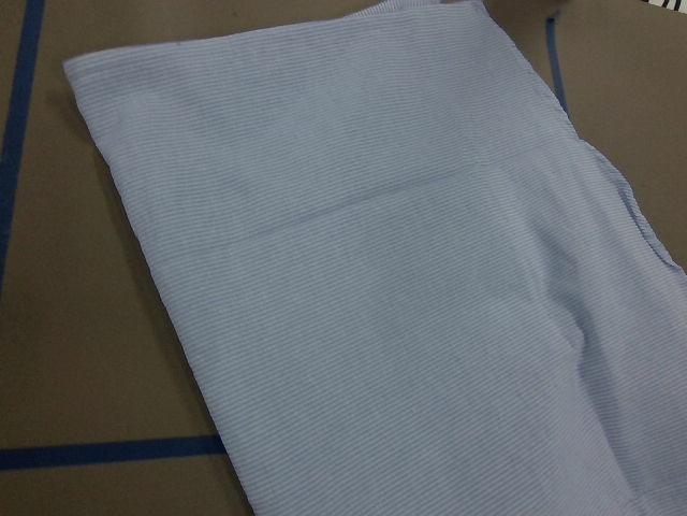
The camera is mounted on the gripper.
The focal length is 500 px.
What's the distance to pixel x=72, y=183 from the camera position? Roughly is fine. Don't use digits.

two hundred seventy-nine millimetres

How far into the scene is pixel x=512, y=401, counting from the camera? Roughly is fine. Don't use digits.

three hundred nineteen millimetres

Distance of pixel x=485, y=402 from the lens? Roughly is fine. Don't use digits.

three hundred thirteen millimetres

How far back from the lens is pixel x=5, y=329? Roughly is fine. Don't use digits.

two hundred forty-eight millimetres

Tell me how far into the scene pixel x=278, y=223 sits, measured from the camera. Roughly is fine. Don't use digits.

three hundred five millimetres

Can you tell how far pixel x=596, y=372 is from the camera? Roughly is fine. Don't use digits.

three hundred fifty-two millimetres

